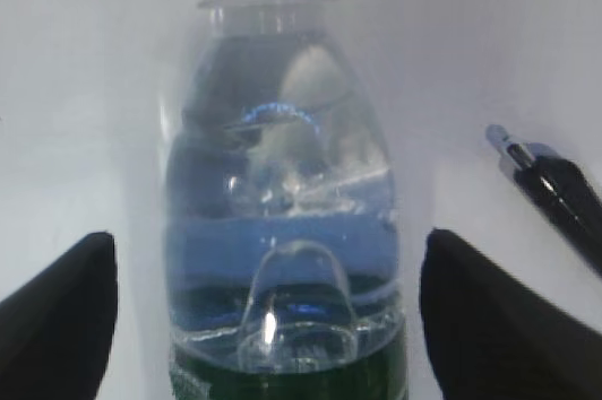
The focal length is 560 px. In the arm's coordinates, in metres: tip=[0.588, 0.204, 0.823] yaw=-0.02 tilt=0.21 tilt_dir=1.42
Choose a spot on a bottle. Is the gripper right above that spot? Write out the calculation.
Bottle: at (287, 323)
Going straight down, the gripper lands at: (270, 270)
Offset right in the picture: about 0.004 m
Offset up in the picture: about -0.009 m
Picture right, in the arm's axes = (cos(yaw), sin(yaw)) = (cos(-0.02), sin(-0.02)) = (1.000, -0.020)
Picture up, in the arm's axes = (-sin(yaw), cos(yaw)) = (0.020, 1.000)
Move = offset right * picture right + offset up * picture up = 0.004 * (1.000, -0.020) + (-0.009) * (0.020, 1.000) = (0.004, -0.009) m
Target = tip + move = (0.588, 0.204) + (0.004, -0.009) = (0.592, 0.195) m
Length of the move = sqrt(0.004^2 + (-0.009)^2) = 0.010 m
Lined up (within 0.02 m)? 0.010 < 0.02, so yes
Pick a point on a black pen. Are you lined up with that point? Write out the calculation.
Black pen: at (551, 181)
Going straight down, the gripper lands at: (270, 270)
Offset right in the picture: about 0.084 m
Offset up in the picture: about 0.009 m
Picture right, in the arm's axes = (cos(yaw), sin(yaw)) = (cos(-0.02), sin(-0.02)) = (1.000, -0.020)
Picture up, in the arm's axes = (-sin(yaw), cos(yaw)) = (0.020, 1.000)
Move = offset right * picture right + offset up * picture up = 0.084 * (1.000, -0.020) + 0.009 * (0.020, 1.000) = (0.084, 0.007) m
Target = tip + move = (0.588, 0.204) + (0.084, 0.007) = (0.672, 0.211) m
Length of the move = sqrt(0.084^2 + 0.007^2) = 0.084 m
Lined up (within 0.02 m)? 0.084 >= 0.02, so no
